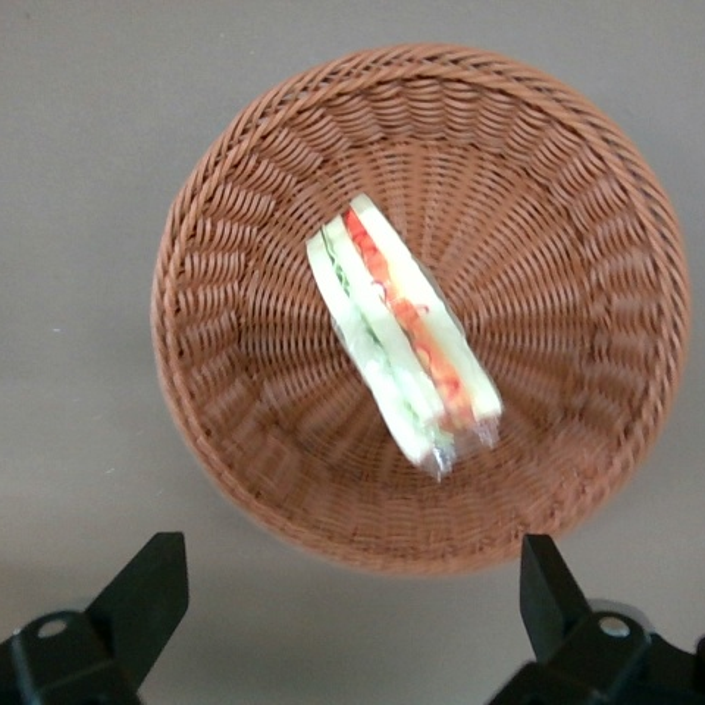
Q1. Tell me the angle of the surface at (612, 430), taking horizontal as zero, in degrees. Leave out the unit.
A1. 59

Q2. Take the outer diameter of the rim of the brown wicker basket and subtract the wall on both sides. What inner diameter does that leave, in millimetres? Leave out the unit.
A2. 272

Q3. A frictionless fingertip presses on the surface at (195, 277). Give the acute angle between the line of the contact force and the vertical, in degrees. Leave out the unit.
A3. 61

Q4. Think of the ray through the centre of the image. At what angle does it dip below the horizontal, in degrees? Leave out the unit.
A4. 77

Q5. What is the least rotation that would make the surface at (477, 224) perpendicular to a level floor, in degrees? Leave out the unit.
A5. 87

